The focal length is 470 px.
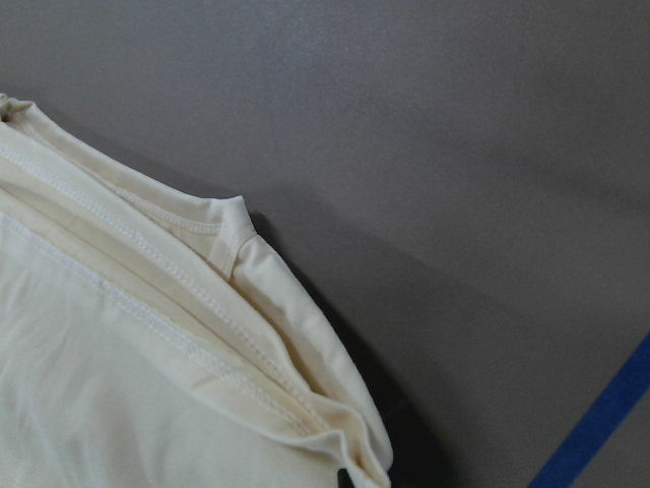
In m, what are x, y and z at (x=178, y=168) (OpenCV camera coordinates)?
(-0.072, -0.036, 0.229)

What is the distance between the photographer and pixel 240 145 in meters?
0.217

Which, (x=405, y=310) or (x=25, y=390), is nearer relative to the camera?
(x=405, y=310)

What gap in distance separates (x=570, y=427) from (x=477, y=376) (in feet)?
0.113

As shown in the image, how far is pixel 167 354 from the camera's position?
207mm

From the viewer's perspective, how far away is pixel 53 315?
24.0cm

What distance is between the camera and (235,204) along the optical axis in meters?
0.213

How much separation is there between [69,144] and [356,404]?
0.204 metres

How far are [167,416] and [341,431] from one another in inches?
3.39

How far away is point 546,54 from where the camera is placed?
0.563ft

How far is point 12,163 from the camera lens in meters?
0.266

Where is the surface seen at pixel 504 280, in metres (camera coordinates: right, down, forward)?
(0.066, 0.014, 0.174)

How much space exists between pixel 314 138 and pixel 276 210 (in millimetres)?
36

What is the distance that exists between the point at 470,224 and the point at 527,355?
5.2 cm

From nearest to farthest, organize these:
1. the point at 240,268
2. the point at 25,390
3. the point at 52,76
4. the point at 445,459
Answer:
1. the point at 445,459
2. the point at 240,268
3. the point at 25,390
4. the point at 52,76

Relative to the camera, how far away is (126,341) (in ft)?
0.718

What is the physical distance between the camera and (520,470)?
6.70 inches

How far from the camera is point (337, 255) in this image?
19.8 cm

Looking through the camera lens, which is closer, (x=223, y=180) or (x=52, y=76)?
(x=223, y=180)

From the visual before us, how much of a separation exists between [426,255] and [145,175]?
145 mm

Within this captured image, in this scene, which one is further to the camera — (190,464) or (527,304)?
(190,464)

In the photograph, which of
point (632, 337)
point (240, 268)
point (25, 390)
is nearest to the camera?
point (632, 337)

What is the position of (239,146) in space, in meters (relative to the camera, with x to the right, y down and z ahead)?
(-0.040, -0.044, 0.217)
